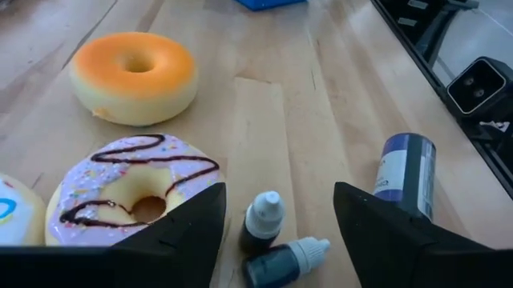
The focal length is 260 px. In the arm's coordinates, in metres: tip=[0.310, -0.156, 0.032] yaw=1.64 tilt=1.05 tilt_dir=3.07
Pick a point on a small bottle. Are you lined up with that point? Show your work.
Small bottle: at (266, 209)
Going straight down, the gripper lands at: (281, 193)
Offset right in the picture ≈ -0.005 m
Offset up in the picture ≈ -0.006 m
Picture right, in the arm's axes = (cos(yaw), sin(yaw)) = (cos(1.64), sin(1.64)) = (-0.069, 0.998)
Picture up, in the arm's axes = (-sin(yaw), cos(yaw)) = (-0.998, -0.069)
Move = offset right × picture right + offset up × picture up = -0.005 × (-0.069, 0.998) + (-0.006) × (-0.998, -0.069) = (0.006, -0.005) m
New position = tip + move = (0.310, -0.156) + (0.006, -0.005) = (0.316, -0.161) m
Length of the move = √(0.006² + (-0.005)²) = 0.008 m
Lined up (within 0.02 m)? 0.008 < 0.02, so yes
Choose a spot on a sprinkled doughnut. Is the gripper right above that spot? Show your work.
Sprinkled doughnut: at (147, 165)
Going straight down, the gripper lands at: (281, 193)
Offset right in the picture ≈ -0.062 m
Offset up in the picture ≈ 0.019 m
Picture right, in the arm's axes = (cos(yaw), sin(yaw)) = (cos(1.64), sin(1.64)) = (-0.069, 0.998)
Picture up, in the arm's axes = (-sin(yaw), cos(yaw)) = (-0.998, -0.069)
Move = offset right × picture right + offset up × picture up = -0.062 × (-0.069, 0.998) + 0.019 × (-0.998, -0.069) = (-0.015, -0.063) m
New position = tip + move = (0.310, -0.156) + (-0.015, -0.063) = (0.295, -0.219) m
Length of the move = √((-0.015)² + (-0.063)²) = 0.065 m
Lined up (within 0.02 m)? 0.065 ≥ 0.02, so no
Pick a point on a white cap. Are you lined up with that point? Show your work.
White cap: at (309, 248)
Going straight down, the gripper lands at: (281, 193)
Offset right in the picture ≈ 0.023 m
Offset up in the picture ≈ -0.012 m
Picture right, in the arm's axes = (cos(yaw), sin(yaw)) = (cos(1.64), sin(1.64)) = (-0.069, 0.998)
Picture up, in the arm's axes = (-sin(yaw), cos(yaw)) = (-0.998, -0.069)
Move = offset right × picture right + offset up × picture up = 0.023 × (-0.069, 0.998) + (-0.012) × (-0.998, -0.069) = (0.010, 0.024) m
New position = tip + move = (0.310, -0.156) + (0.010, 0.024) = (0.320, -0.132) m
Length of the move = √(0.010² + 0.024²) = 0.026 m
Lined up (within 0.02 m)? 0.026 ≥ 0.02, so no
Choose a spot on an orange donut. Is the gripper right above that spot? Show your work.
Orange donut: at (138, 74)
Going straight down, the gripper lands at: (281, 193)
Offset right in the picture ≈ -0.085 m
Offset up in the picture ≈ 0.088 m
Picture right, in the arm's axes = (cos(yaw), sin(yaw)) = (cos(1.64), sin(1.64)) = (-0.069, 0.998)
Picture up, in the arm's axes = (-sin(yaw), cos(yaw)) = (-0.998, -0.069)
Move = offset right × picture right + offset up × picture up = -0.085 × (-0.069, 0.998) + 0.088 × (-0.998, -0.069) = (-0.082, -0.091) m
New position = tip + move = (0.310, -0.156) + (-0.082, -0.091) = (0.228, -0.247) m
Length of the move = √((-0.082)² + (-0.091)²) = 0.122 m
Lined up (within 0.02 m)? 0.122 ≥ 0.02, so no
